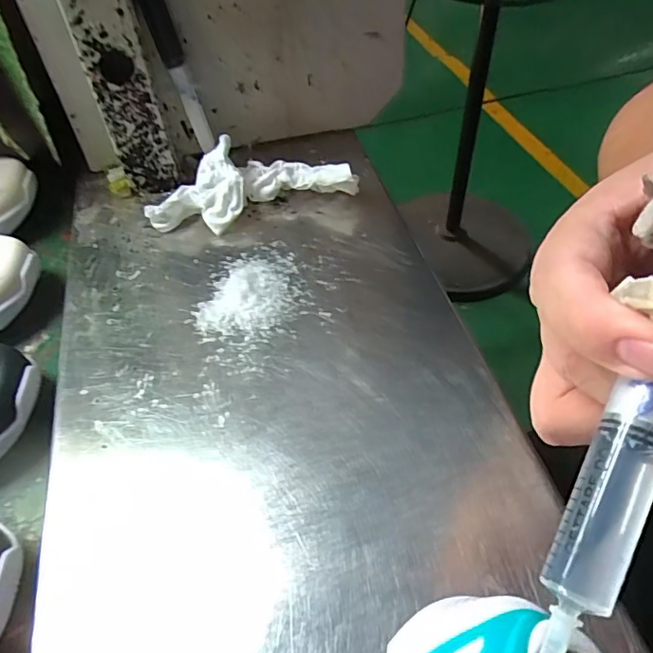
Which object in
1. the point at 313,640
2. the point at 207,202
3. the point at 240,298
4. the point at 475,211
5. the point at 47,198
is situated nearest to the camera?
the point at 313,640

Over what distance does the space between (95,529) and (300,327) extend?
0.150 m

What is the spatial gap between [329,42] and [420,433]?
0.297m

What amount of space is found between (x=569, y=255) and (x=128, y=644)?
220 mm

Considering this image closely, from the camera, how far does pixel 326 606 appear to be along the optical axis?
8.69 inches

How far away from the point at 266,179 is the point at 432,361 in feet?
0.613

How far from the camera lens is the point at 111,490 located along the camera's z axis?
10.16 inches

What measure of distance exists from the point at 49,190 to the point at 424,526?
1.288 feet

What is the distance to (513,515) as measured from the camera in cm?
24.1

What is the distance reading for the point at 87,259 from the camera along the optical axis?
0.362m

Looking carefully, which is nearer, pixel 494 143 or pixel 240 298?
pixel 240 298

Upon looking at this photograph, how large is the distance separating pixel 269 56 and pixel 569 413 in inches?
13.47

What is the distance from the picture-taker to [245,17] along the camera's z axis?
0.371 meters

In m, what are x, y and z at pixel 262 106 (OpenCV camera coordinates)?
(-0.051, -0.176, 0.423)

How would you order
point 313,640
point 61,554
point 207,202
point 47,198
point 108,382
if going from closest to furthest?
point 313,640 → point 61,554 → point 108,382 → point 207,202 → point 47,198

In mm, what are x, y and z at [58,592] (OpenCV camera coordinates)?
(-117, 116, 231)

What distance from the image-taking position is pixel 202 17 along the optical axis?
365 mm

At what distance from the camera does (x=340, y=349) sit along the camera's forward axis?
30.7cm

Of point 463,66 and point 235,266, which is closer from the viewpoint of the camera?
point 235,266

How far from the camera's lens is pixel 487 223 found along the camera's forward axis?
1.328m

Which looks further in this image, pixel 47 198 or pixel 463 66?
pixel 463 66

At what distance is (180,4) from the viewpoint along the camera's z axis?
1.157ft

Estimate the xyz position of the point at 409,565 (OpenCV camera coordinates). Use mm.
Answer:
(36, 105, 232)
